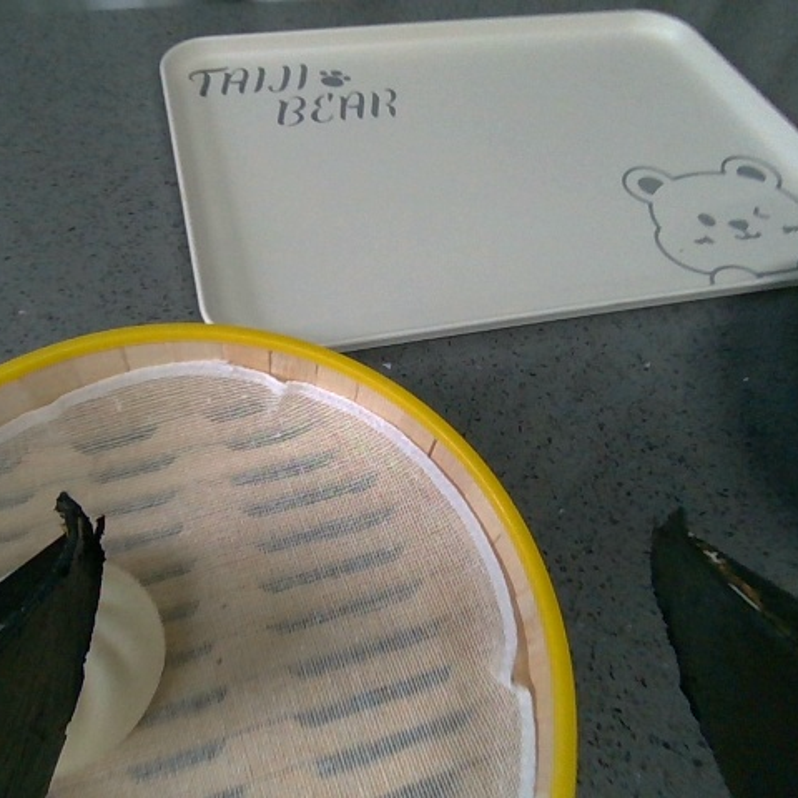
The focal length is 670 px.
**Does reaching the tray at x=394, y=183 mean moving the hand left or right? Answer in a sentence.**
Aligning the TCP with the tray at x=394, y=183 requires a shift to the right.

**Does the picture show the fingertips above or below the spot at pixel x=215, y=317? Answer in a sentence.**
In the picture, the fingertips are below the spot at pixel x=215, y=317.

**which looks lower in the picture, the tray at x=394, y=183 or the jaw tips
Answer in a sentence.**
In the picture, the jaw tips appear lower than the tray at x=394, y=183.

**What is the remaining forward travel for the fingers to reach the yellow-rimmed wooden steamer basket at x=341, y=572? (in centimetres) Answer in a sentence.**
The approach depth from the fingertips to the yellow-rimmed wooden steamer basket at x=341, y=572 is about 8.7 cm.

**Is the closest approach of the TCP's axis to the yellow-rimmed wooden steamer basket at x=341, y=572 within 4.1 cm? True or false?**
False

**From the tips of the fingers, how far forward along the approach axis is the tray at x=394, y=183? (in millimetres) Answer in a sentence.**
In the gripper's forward direction, the gap from the tips to the tray at x=394, y=183 measures 322 mm.

